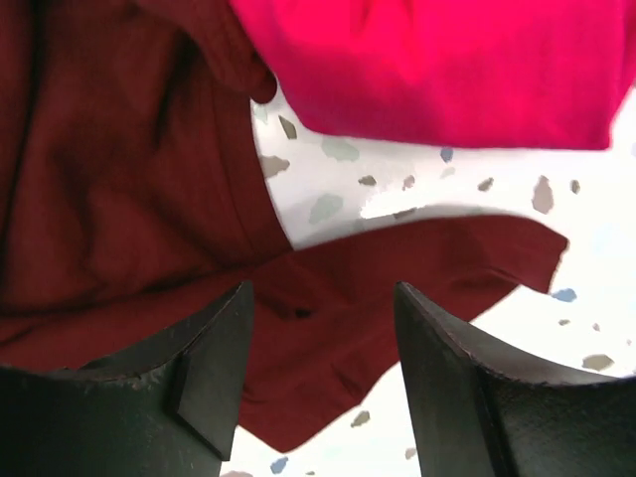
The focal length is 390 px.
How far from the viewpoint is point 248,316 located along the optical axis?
0.141 m

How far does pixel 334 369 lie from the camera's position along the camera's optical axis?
21.7 centimetres

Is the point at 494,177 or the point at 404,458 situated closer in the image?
the point at 494,177

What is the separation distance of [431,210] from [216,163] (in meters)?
0.111

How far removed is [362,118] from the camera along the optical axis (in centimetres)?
13.6

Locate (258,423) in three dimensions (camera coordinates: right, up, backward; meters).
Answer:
(-0.037, -0.098, -0.214)

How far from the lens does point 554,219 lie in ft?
0.696

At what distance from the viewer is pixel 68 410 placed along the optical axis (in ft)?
0.159

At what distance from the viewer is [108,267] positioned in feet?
0.590

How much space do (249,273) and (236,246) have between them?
0.017m

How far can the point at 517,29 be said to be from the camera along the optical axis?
114mm

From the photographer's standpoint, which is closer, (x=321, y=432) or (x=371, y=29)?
(x=371, y=29)

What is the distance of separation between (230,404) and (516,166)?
0.177 m

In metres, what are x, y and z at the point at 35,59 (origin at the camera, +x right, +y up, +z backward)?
(-0.105, 0.067, -0.139)

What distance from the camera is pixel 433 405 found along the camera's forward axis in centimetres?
9.5

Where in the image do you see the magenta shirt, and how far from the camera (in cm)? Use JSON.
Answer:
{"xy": [437, 60], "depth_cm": 11.5}

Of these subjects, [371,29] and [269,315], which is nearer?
[371,29]

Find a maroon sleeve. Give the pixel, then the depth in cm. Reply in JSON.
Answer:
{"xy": [417, 268], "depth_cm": 19.6}

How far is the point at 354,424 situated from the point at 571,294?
15.3cm
